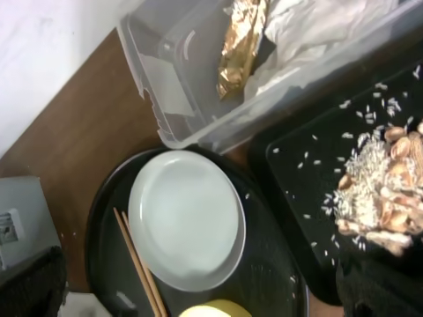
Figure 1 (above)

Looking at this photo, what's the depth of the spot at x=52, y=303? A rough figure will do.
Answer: Estimated at 9cm.
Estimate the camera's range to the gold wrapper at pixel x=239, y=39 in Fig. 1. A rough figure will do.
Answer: Its depth is about 32cm.
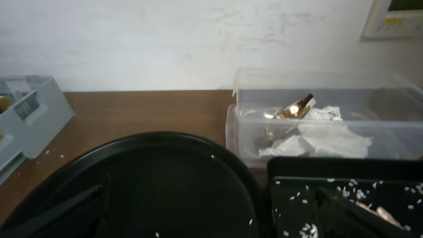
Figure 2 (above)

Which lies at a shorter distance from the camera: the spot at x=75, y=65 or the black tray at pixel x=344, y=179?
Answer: The black tray at pixel x=344, y=179, by the look of it.
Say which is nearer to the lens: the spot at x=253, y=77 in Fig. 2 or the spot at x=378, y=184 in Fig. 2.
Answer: The spot at x=378, y=184 in Fig. 2 is closer to the camera.
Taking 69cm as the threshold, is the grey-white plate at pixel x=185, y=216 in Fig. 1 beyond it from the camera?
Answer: no
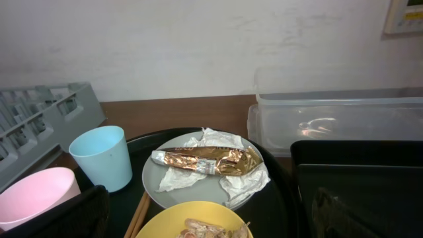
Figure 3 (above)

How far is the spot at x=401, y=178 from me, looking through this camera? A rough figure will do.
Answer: The spot at x=401, y=178 sits about 30cm away.
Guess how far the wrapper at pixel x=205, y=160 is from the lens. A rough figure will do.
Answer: Roughly 33cm from the viewpoint.
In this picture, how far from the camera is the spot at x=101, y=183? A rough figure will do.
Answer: I'd say 32cm.
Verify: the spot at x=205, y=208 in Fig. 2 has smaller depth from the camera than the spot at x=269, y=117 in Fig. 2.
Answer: yes
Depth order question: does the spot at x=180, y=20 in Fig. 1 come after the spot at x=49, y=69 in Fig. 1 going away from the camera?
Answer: no
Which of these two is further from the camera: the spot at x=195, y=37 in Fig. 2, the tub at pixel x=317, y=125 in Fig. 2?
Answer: My answer is the spot at x=195, y=37 in Fig. 2.
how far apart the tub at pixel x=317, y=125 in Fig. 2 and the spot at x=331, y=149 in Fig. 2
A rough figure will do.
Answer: Estimated: 6cm.
